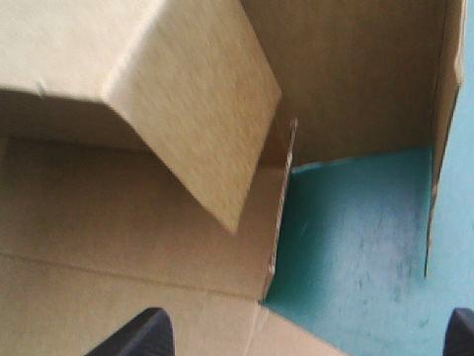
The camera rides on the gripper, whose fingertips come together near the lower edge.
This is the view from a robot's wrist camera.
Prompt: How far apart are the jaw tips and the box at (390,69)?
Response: Looks like 19.7 centimeters.

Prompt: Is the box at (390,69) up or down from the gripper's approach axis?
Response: Move up.

